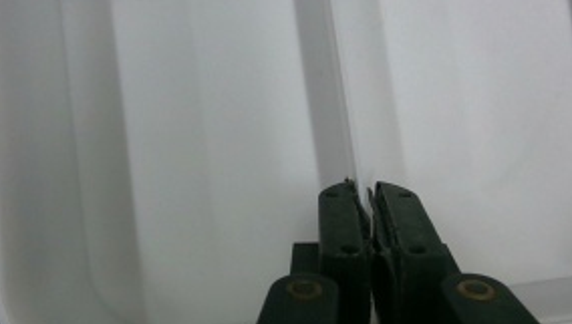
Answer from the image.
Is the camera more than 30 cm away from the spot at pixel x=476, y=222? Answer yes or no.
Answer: No.
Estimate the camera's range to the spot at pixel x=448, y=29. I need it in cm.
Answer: 17.6 cm.
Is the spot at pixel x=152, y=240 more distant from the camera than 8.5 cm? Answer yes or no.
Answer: Yes.
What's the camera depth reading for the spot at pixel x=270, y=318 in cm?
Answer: That's 6.4 cm.
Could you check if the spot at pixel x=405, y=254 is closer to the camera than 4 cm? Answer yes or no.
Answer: No.
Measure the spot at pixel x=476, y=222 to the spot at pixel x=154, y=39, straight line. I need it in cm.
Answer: They're about 15.0 cm apart.
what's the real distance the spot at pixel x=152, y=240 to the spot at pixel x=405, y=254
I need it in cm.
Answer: Straight line: 13.1 cm.
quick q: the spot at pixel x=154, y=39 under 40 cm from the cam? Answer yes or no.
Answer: Yes.
